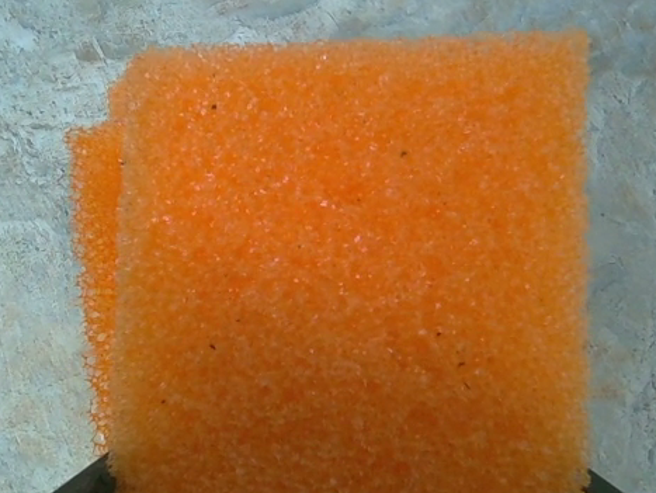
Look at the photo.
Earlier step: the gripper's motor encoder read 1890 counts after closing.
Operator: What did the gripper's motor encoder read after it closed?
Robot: It read 1890 counts.
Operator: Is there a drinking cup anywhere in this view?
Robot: No, there isn't one.
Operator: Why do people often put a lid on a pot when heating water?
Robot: A lid keeps heat and steam in, so the water boils sooner.
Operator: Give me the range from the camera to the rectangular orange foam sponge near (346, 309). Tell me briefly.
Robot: 75 mm, roughly.
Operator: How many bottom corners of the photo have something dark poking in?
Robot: Two of them.
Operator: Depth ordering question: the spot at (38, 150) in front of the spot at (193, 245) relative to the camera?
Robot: No
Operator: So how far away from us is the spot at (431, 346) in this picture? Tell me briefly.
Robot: Close to 72 mm.
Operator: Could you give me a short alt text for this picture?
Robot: Bright orange porous foam in front of a mottled grey surface.
